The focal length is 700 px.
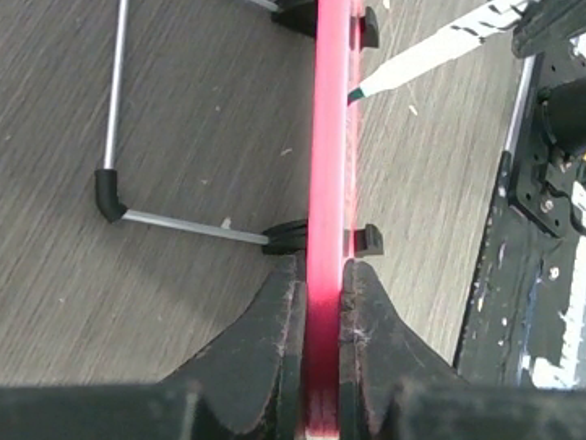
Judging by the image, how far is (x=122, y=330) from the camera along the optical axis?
0.342m

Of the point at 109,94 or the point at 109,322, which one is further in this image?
the point at 109,94

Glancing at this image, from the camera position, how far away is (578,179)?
1.974 ft

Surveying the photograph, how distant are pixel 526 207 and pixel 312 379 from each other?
494 mm

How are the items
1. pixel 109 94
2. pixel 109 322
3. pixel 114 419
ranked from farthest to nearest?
pixel 109 94, pixel 109 322, pixel 114 419

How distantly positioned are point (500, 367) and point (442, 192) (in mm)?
133

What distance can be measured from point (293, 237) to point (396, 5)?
21.4 cm

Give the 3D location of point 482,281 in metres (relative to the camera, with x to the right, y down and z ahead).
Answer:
(0.139, 0.045, 0.508)

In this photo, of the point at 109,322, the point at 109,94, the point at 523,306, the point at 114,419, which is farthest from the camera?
the point at 523,306

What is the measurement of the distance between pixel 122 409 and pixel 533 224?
55.9cm

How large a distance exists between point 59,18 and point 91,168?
77 mm

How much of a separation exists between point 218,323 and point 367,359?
28.9 centimetres

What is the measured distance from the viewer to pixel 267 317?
0.354ft

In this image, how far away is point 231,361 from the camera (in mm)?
91

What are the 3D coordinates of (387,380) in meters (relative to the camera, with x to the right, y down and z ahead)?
(0.011, 0.019, 0.084)

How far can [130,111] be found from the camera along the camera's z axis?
36.6 cm

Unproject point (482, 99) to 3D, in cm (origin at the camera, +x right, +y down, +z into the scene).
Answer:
(15.4, -9.7, 55.4)

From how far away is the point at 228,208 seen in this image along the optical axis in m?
0.390

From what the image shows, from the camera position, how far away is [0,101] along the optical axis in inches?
12.87

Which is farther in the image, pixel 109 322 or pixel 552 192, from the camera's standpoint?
pixel 552 192

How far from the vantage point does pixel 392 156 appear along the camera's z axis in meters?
0.477

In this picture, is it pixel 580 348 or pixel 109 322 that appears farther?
pixel 580 348

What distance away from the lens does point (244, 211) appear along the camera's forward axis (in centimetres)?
39.7
